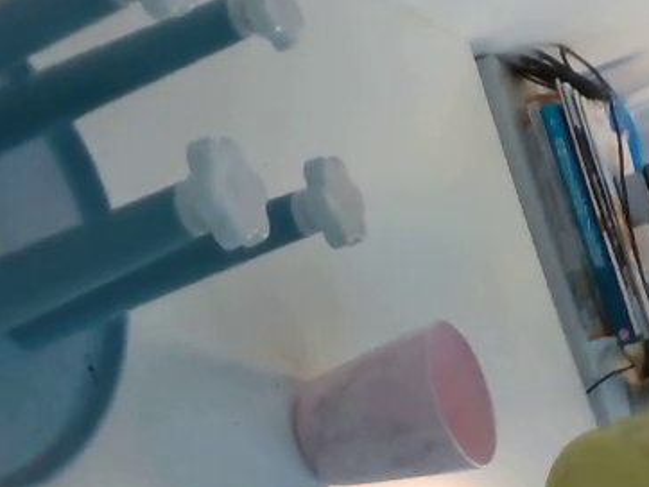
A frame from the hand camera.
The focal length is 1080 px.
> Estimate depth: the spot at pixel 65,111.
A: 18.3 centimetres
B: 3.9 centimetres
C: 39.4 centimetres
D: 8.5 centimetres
C: 39.4 centimetres
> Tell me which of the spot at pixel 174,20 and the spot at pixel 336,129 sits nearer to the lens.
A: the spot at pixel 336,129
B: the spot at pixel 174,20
B: the spot at pixel 174,20
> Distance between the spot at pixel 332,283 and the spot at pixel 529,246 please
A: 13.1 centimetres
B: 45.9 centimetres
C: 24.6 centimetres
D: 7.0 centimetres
B: 45.9 centimetres
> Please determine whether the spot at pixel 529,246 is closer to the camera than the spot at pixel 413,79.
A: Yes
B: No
B: No
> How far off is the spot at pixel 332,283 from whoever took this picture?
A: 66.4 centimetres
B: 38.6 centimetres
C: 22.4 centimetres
A: 66.4 centimetres
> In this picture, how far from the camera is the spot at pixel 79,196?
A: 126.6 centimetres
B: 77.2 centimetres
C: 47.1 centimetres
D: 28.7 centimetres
C: 47.1 centimetres
